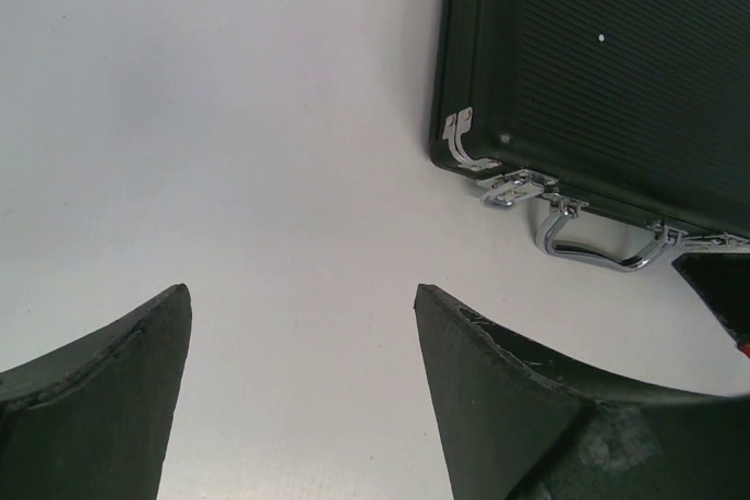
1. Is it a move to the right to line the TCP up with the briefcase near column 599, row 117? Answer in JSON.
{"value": true}
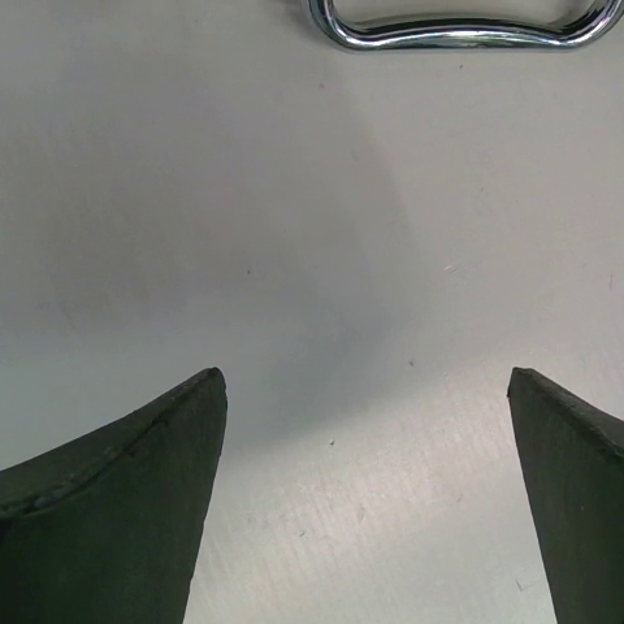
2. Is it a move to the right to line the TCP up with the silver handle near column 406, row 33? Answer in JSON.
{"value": true}
